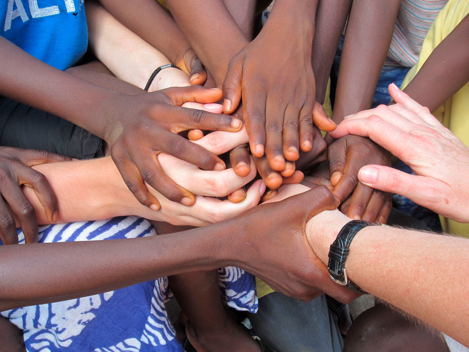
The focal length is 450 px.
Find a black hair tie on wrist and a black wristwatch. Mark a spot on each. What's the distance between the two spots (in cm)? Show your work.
Black hair tie on wrist: at (156, 73), depth ≈ 59.2 cm
Black wristwatch: at (343, 253), depth ≈ 39.6 cm
Gap across the image ≈ 28.5 cm
Depth gap = 59.2 - 39.6 = 19.6 cm
Total distance = √(gap across the image² + depth gap²) = √(28.5² + 19.6²) = 34.6 cm
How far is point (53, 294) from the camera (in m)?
0.429
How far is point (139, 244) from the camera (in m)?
0.447
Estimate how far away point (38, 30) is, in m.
0.604
